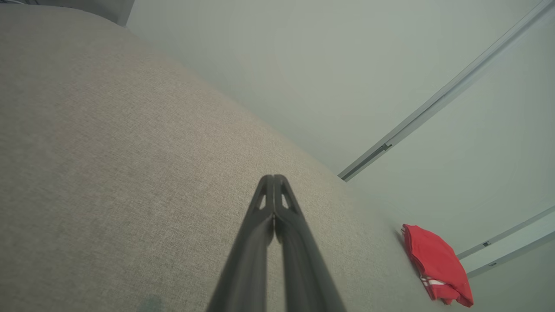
- Identify the one closer to the camera: the garment at 438,264 or pixel 116,186.
- Pixel 116,186
- how far away is pixel 485,250 from the camera in this shot
Round it. Don't use digits.
- One hundred fifteen centimetres
- How far are pixel 470,269 and pixel 80,258 from each other? Round it. Don't use digits.
- One hundred sixty-seven centimetres
- In three-dimensional space, how far apart are pixel 485,250 and the garment at 438,264? Round it. Don't use digits.
- One hundred five centimetres
- Where along the depth axis is pixel 239,127, counting from the camera? Round it. Don't use digits.
- Thirty-nine centimetres
